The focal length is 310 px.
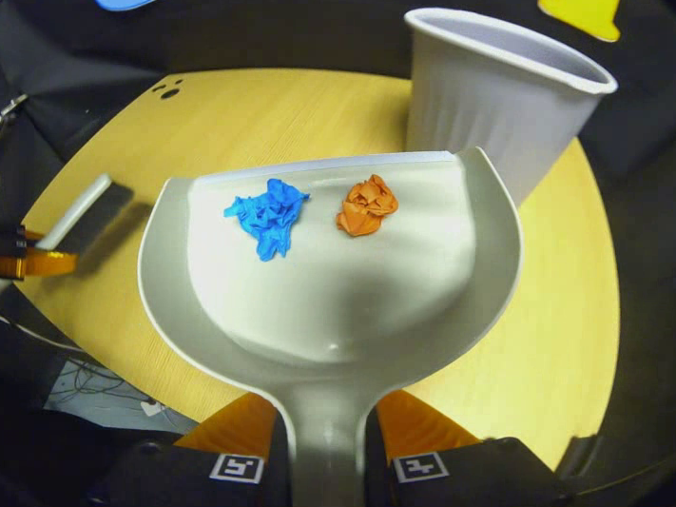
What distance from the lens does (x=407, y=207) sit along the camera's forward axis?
16.7cm

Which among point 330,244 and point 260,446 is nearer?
point 260,446

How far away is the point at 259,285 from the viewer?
6.06 inches

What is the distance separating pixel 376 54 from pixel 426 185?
0.946 ft

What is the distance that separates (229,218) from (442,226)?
0.124m

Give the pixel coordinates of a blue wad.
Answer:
(269, 216)

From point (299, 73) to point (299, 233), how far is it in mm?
341

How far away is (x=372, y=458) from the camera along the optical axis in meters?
0.073

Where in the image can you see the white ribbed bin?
[504,102]

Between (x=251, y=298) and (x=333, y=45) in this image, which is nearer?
(x=251, y=298)

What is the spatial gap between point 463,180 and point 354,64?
1.002ft

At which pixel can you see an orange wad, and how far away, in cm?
[367,205], 16.7 cm

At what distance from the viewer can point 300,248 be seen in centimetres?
16.3

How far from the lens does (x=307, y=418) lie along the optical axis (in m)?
0.098

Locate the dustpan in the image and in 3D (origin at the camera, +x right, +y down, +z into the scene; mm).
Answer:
(333, 278), at (-2, 14, 155)

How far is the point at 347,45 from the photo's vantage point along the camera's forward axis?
310mm

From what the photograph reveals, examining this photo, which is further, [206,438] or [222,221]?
[222,221]

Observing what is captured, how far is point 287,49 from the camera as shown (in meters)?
0.339

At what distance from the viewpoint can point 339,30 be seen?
0.946 feet

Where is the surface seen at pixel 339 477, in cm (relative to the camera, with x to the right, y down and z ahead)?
(0.2, 8.2, 7.2)

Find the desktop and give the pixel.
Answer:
(551, 354)

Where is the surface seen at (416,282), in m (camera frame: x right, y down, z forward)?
(0.040, 0.017, 0.149)
